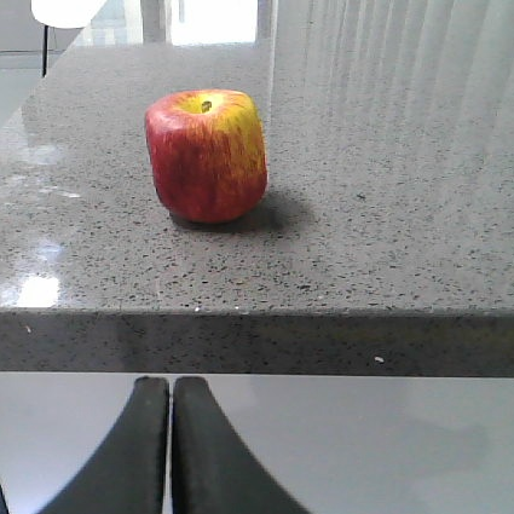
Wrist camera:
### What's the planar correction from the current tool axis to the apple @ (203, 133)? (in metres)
Right by 0.018 m, then up by 0.029 m

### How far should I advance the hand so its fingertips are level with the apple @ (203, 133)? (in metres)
0.202 m

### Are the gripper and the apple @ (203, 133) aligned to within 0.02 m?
Nope

